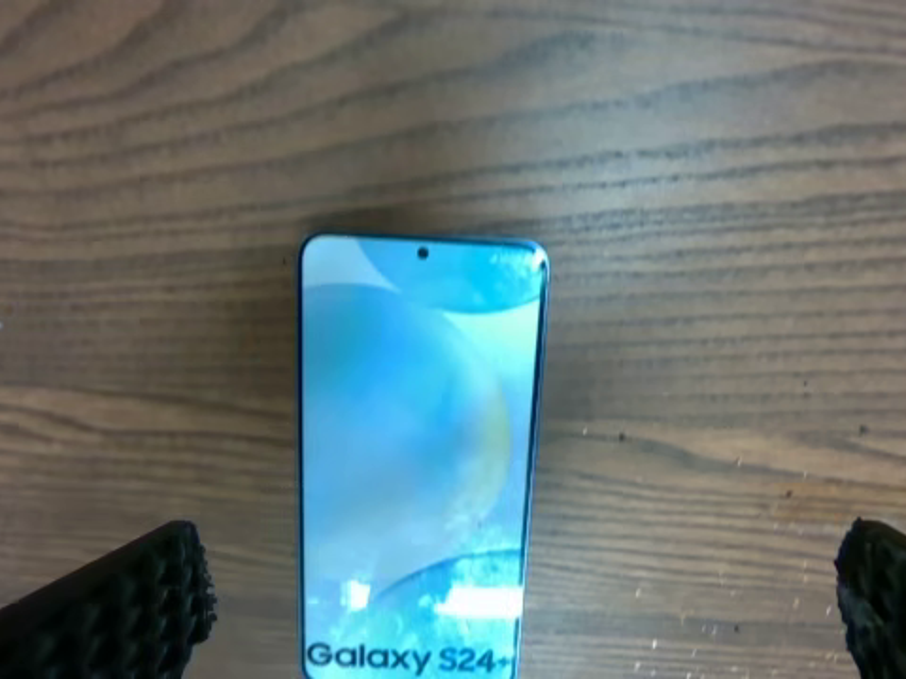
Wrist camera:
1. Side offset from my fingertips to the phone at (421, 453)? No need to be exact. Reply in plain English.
Roughly 25 millimetres left for the phone at (421, 453).
